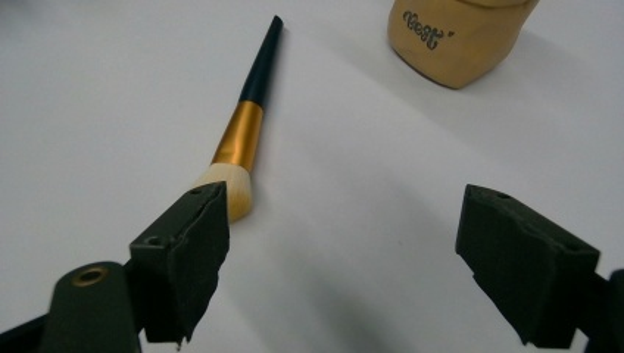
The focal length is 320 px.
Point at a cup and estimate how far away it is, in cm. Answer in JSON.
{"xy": [456, 37], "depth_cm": 18.5}
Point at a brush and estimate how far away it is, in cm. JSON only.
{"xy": [246, 125], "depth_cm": 18.5}
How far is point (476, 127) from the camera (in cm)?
19.6
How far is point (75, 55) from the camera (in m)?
0.25
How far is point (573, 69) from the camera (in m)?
0.22
